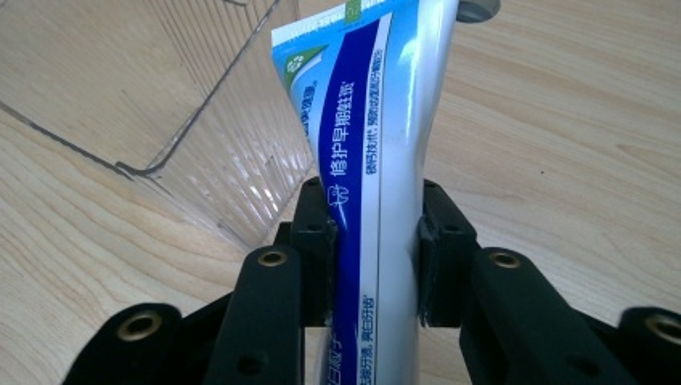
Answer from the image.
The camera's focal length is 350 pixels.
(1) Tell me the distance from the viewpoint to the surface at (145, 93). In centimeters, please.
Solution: about 25.8 centimeters
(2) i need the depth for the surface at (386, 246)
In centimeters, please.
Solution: about 8.1 centimeters
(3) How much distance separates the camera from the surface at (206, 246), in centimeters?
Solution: about 20.4 centimeters
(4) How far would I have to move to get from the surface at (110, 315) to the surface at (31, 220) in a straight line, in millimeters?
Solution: about 91 millimeters
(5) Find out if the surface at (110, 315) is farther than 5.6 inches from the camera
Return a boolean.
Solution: true
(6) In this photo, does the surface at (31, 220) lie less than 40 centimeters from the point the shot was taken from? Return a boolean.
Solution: true
